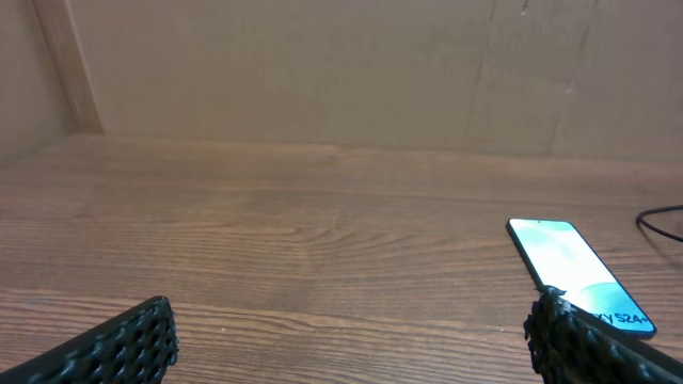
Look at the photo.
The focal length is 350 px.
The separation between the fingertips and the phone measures 13.4 inches.
